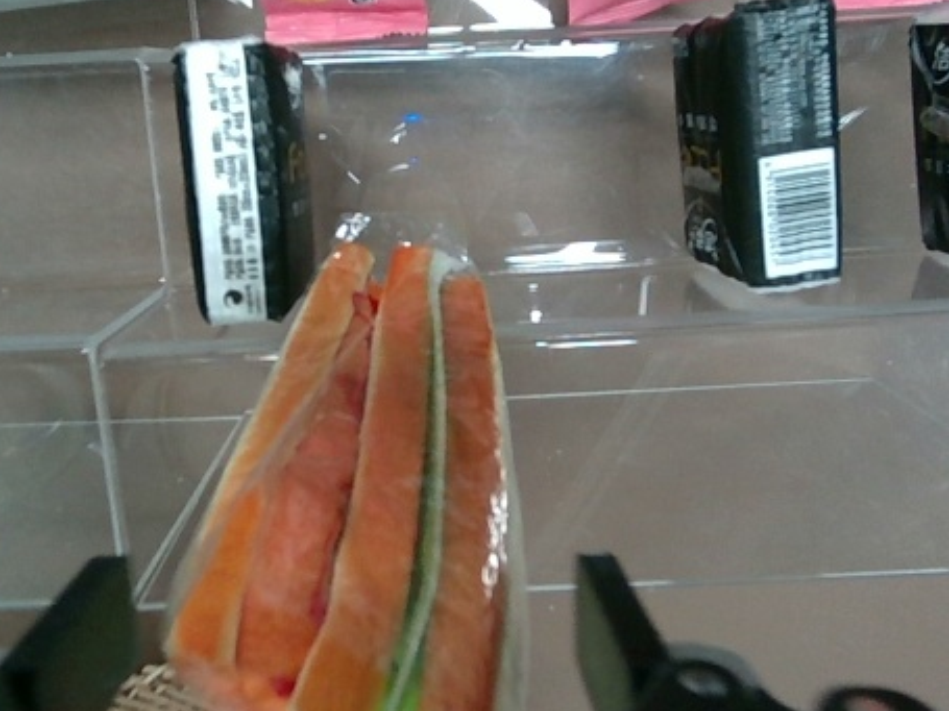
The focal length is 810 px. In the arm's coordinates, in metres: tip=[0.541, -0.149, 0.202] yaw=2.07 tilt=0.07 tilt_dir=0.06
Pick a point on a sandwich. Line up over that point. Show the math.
Sandwich: at (359, 520)
Spot straight below the gripper: (361, 566)
Error right in the picture ~ 0.002 m
Error up in the picture ~ 0.017 m
Picture right, in the arm's axes = (cos(yaw), sin(yaw)) = (cos(2.07), sin(2.07)) = (-0.479, 0.878)
Picture up, in the arm's axes = (-sin(yaw), cos(yaw)) = (-0.878, -0.479)
Move = error right * picture right + error up * picture up = 0.002 * (-0.479, 0.878) + 0.017 * (-0.878, -0.479) = (-0.016, -0.006) m
New position = tip + move = (0.541, -0.149) + (-0.016, -0.006) = (0.525, -0.155) m
Distance to move = sqrt((-0.016)**2 + (-0.006)**2) = 0.017 m
Lined up already (within 0.02 m)? 0.017 < 0.02, so yes
